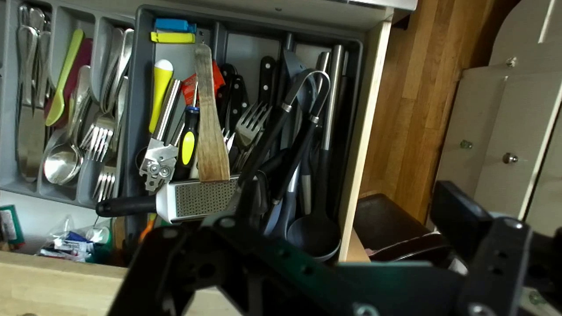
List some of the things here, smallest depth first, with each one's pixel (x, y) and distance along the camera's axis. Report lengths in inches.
1. black tongs: [279, 115], 17.1 in
2. gray cutlery tray: [98, 25], 18.7 in
3. yellow screwdriver: [189, 142], 19.2 in
4. wooden spatula: [212, 155], 19.5 in
5. black ladle: [315, 233], 19.6 in
6. green plastic spoon: [57, 106], 19.8 in
7. metal fork: [250, 123], 19.8 in
8. metal spoon: [62, 163], 20.0 in
9. metal grater: [195, 199], 20.0 in
10. gray cutlery tray: [242, 44], 20.1 in

